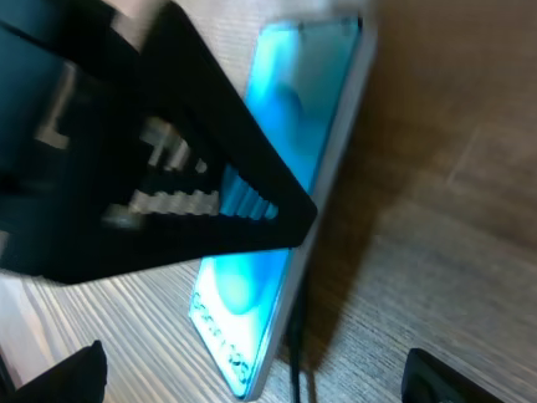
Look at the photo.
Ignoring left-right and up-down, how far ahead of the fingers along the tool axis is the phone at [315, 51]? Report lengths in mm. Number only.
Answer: 79
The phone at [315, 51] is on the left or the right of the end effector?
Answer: right
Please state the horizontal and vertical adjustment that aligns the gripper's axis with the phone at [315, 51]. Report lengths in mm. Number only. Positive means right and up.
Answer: 20, 66
